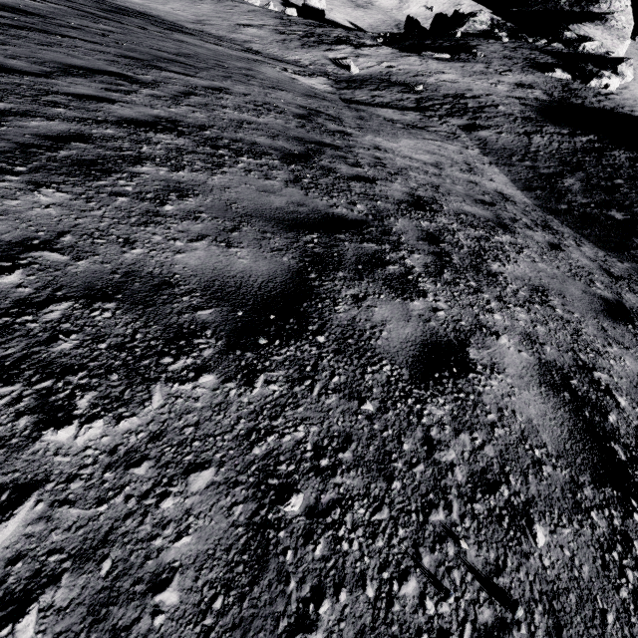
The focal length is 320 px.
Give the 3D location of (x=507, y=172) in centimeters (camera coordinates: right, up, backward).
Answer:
(727, 562, -1228)

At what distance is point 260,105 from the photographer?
25.5 feet

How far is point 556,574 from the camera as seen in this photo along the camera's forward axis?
4.19 ft

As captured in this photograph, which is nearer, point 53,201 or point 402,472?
point 402,472

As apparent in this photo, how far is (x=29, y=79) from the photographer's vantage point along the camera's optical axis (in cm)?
441

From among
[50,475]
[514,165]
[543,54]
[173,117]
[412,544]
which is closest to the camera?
[50,475]

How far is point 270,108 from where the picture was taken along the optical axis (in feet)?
25.8

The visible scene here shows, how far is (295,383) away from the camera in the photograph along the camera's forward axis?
166cm

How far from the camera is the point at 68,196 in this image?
2.41 meters

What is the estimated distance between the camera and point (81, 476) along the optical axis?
1.09 m

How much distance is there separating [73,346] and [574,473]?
8.56 ft

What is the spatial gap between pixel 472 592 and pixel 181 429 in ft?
4.09

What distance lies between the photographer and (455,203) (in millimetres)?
6230

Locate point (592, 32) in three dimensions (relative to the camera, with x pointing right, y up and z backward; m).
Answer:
(33.96, 35.57, -39.59)

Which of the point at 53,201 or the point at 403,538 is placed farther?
the point at 53,201

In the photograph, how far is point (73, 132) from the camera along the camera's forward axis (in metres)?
3.40

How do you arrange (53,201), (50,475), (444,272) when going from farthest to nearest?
(444,272) > (53,201) > (50,475)

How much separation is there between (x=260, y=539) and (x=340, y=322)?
134 cm

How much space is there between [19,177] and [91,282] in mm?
1443

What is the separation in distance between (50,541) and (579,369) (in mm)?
3411

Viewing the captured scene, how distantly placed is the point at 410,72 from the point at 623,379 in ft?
89.4

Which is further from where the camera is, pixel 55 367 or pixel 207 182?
pixel 207 182

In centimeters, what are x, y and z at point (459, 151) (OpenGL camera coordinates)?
(540, 648, -1230)
